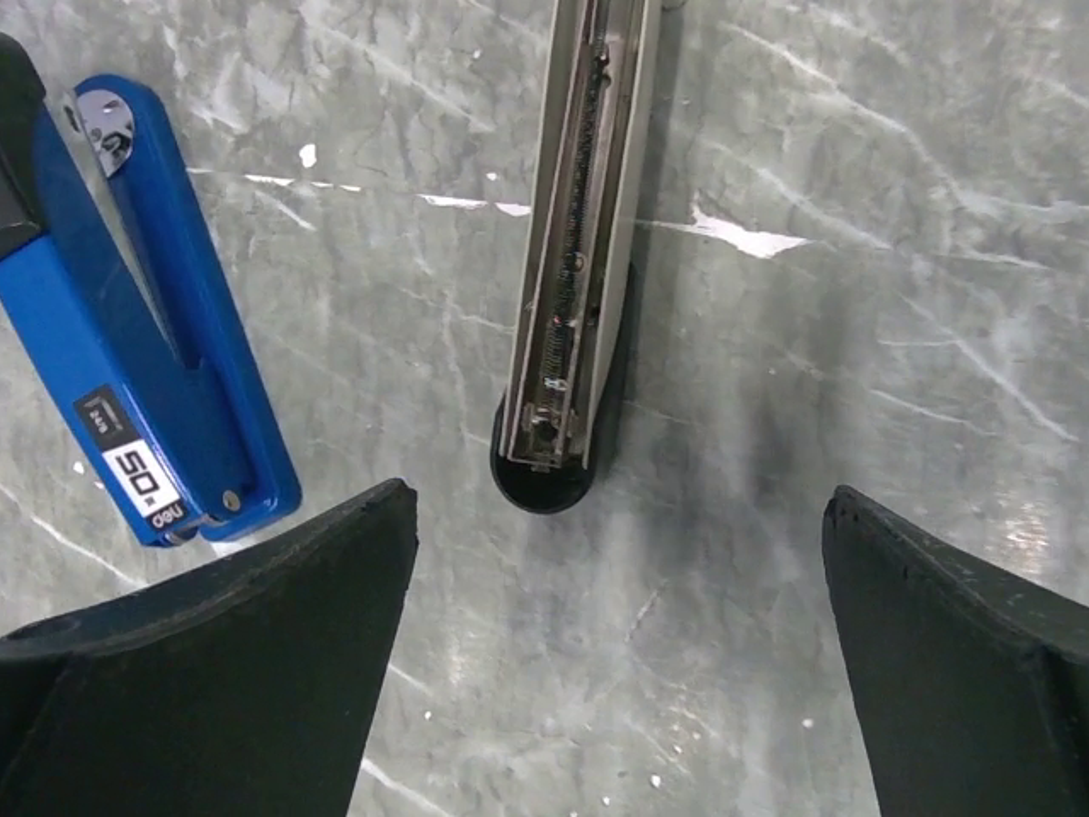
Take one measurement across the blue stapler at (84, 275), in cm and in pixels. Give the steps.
Real span ≈ 5.7 cm
Endpoints: (3, 305), (206, 231)
Apparent span = sqrt((206 - 3)^2 + (305 - 231)^2) = 216 px
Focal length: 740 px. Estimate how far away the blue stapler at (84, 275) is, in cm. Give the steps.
Depth = focal length * real span / apparent span = 740 * 5.7 / 216 = 19.5 cm
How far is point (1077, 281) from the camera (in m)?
0.181
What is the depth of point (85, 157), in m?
0.240
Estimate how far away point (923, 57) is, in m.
0.188
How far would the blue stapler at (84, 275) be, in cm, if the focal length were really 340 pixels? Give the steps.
Depth = focal length * real span / apparent span = 340 * 5.7 / 216 = 9.0 cm
